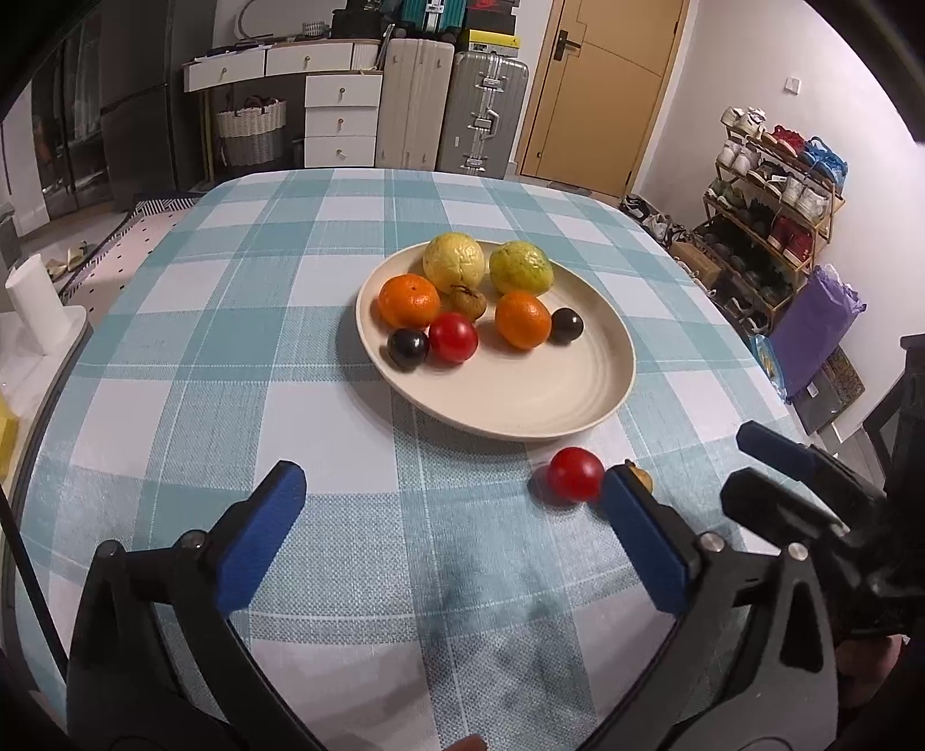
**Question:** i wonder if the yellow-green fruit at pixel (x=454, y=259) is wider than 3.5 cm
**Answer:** Yes.

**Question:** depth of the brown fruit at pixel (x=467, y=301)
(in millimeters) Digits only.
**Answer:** 279

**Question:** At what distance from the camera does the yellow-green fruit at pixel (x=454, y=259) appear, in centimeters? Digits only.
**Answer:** 28.3

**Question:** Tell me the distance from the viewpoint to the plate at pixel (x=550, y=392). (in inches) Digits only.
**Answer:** 10.3

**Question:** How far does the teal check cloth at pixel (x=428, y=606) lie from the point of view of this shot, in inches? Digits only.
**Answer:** 5.9

